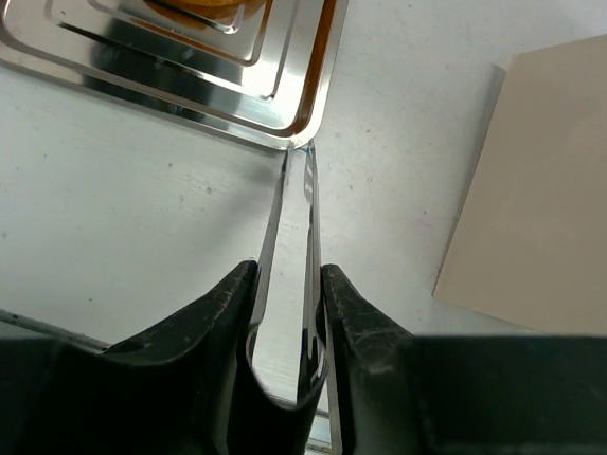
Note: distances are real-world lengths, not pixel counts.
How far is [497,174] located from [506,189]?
0.022 metres

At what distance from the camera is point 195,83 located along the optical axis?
0.327 m

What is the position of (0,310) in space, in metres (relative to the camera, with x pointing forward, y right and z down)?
(0.278, -0.204, 0.056)

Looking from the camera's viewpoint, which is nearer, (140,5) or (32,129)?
(32,129)

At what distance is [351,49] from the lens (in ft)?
1.242

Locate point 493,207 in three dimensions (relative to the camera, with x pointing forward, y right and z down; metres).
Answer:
(0.371, 0.170, -0.018)

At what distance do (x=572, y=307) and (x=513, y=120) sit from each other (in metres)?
0.186

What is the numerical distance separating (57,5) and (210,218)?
0.187m

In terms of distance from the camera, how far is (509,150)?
0.376m

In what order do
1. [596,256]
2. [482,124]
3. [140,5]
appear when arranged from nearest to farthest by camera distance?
[596,256], [140,5], [482,124]

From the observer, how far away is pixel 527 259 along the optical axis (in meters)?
0.326

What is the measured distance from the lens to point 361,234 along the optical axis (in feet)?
1.224

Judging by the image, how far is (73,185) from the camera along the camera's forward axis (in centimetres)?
29.6

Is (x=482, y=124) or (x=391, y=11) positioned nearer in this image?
(x=391, y=11)

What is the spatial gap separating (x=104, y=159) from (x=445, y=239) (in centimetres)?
30.9

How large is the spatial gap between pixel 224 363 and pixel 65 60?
298 millimetres

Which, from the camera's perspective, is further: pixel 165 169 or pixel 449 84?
pixel 449 84

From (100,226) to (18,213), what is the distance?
0.052 metres

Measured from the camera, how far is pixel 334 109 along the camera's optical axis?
37.1 centimetres

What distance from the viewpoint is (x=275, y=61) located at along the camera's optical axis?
35.1 cm

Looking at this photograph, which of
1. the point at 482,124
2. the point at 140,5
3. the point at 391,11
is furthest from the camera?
the point at 482,124

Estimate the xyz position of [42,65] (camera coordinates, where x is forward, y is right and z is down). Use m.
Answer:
(0.285, -0.181, -0.113)

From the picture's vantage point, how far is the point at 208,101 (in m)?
0.329
